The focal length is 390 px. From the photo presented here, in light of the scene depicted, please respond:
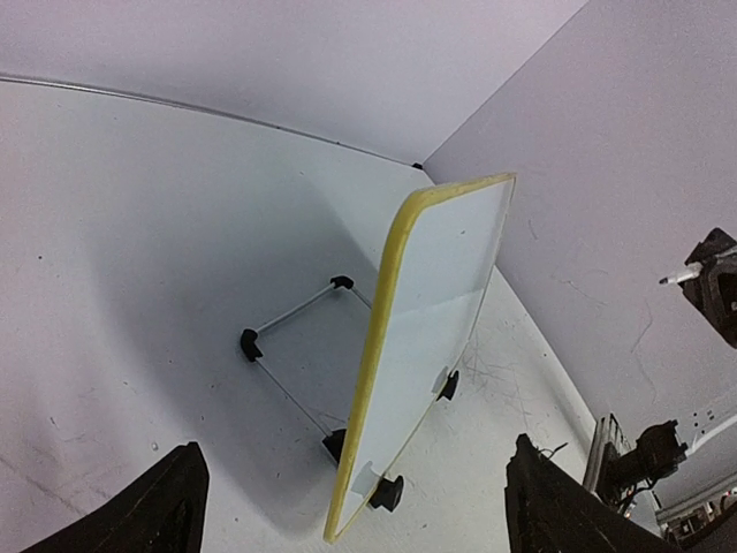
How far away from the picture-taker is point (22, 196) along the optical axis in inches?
8.58

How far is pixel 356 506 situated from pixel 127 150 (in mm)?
362

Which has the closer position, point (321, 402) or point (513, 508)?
point (513, 508)

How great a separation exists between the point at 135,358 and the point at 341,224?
327mm

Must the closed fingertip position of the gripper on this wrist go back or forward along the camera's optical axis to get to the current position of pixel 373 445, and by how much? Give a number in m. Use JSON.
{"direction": "forward", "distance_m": 0.094}

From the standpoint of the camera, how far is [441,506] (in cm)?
30.1

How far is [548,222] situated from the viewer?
782mm

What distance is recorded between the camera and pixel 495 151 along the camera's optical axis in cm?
83.9

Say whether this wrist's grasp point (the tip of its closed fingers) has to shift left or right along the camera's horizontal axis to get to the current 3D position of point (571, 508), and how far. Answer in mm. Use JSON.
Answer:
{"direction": "right", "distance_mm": 42}

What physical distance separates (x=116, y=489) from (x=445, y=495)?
0.273 meters

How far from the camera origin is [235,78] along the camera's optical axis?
1.584ft

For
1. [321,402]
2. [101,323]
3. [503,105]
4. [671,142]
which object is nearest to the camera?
[101,323]

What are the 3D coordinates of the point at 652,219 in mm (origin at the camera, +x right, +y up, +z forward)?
(599, 102, 642)

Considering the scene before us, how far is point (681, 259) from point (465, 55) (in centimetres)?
59.7

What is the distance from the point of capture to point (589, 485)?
0.498 metres

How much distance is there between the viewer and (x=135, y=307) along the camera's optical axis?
0.794 ft

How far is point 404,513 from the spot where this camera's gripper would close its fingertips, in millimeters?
234

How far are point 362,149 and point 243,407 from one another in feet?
2.089

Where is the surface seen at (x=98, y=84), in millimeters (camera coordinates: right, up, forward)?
(-317, 225, 369)

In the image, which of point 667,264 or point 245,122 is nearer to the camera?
point 245,122

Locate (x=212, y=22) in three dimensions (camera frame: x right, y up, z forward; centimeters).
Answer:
(-17.8, 30.0, 38.9)

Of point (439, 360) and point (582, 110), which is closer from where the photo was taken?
point (439, 360)

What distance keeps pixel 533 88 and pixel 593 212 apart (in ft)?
1.024

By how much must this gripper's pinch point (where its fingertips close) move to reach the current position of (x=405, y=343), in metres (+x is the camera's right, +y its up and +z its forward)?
(0.020, 0.019, 0.077)

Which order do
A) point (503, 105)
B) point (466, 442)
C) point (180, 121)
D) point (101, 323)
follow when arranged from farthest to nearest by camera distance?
point (503, 105)
point (180, 121)
point (466, 442)
point (101, 323)

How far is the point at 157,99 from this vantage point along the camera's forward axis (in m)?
0.437

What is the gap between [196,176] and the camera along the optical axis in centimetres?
37.1
